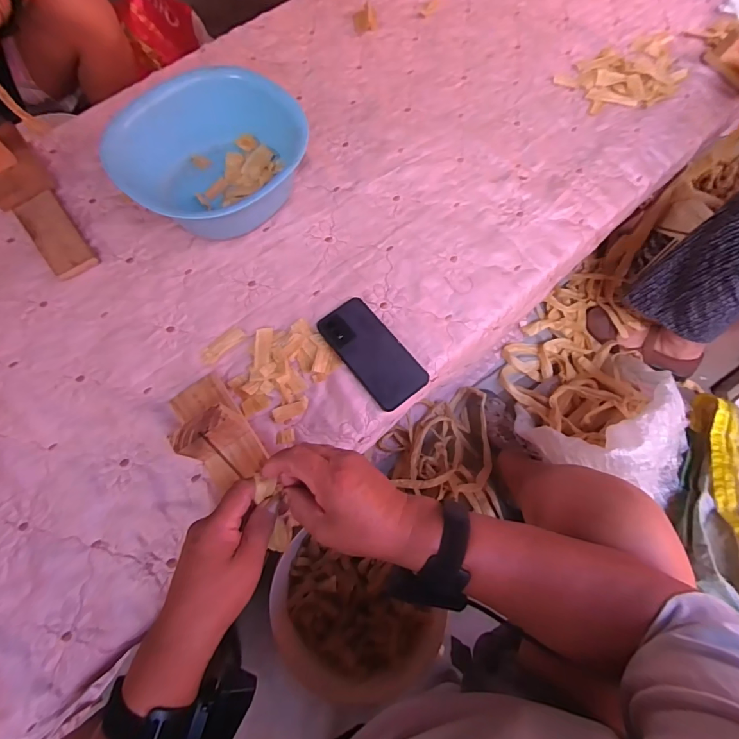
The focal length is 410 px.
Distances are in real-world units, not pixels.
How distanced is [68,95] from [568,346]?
1328 mm

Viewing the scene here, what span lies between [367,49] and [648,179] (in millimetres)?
569

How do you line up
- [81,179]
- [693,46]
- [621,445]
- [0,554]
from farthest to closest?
[693,46] > [81,179] > [621,445] > [0,554]

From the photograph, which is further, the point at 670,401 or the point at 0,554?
the point at 670,401

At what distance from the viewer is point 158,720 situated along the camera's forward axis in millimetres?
296

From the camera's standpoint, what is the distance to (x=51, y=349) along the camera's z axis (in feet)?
1.958

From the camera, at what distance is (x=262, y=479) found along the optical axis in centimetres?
37.7

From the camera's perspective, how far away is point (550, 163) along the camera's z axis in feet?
2.263

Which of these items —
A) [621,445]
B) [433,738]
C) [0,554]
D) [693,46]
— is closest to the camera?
[433,738]

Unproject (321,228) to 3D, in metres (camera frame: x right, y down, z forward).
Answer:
(-0.076, -0.224, 0.651)

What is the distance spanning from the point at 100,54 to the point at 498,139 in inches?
31.91

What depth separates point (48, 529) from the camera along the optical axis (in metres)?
0.517

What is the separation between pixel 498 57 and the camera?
30.56 inches

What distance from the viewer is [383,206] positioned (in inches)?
26.11

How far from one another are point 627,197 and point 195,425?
726 mm

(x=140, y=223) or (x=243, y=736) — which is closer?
(x=140, y=223)

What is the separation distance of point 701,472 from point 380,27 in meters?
1.003

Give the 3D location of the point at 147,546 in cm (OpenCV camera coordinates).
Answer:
(-27.0, 21.6, 49.7)

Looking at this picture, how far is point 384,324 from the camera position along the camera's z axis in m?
0.589

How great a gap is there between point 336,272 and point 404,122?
1.087 feet

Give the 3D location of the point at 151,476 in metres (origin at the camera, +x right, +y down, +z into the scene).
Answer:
(-0.281, 0.139, 0.528)

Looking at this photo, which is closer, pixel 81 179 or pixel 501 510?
pixel 81 179

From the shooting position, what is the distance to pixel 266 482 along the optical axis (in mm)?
380
